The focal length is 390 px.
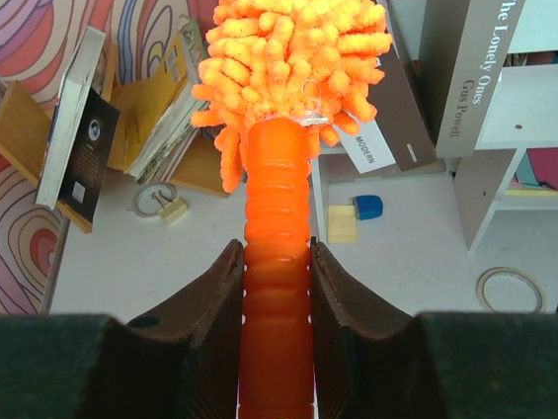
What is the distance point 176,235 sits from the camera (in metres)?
0.748

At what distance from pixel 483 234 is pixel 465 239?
0.057 metres

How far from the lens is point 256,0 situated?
150 millimetres

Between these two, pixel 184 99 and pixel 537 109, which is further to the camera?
pixel 184 99

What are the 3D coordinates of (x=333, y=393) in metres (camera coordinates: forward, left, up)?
(0.081, -0.011, -0.038)

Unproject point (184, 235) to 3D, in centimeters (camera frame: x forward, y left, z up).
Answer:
(74.6, 18.1, -5.0)

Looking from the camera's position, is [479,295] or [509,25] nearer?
[509,25]

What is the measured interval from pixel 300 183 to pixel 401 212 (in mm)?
598

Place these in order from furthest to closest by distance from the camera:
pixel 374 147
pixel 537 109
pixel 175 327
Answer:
pixel 537 109 > pixel 374 147 > pixel 175 327

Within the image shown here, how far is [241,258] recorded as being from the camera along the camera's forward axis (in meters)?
0.126

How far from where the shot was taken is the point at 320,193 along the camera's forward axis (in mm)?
556

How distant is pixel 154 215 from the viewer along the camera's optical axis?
2.560 ft

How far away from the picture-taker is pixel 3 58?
0.693 meters

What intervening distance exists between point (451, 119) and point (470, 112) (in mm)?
19

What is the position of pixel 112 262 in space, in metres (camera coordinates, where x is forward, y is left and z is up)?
(0.732, 0.315, -0.099)

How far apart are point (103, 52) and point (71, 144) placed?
0.163 metres

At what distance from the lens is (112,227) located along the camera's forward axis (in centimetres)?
78.4

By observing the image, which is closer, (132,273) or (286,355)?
(286,355)

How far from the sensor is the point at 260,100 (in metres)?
0.153

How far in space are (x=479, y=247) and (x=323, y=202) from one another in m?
0.278

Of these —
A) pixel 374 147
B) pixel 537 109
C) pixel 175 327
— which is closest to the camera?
pixel 175 327

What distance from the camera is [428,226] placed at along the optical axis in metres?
0.679

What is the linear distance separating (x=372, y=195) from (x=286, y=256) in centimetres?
60.8
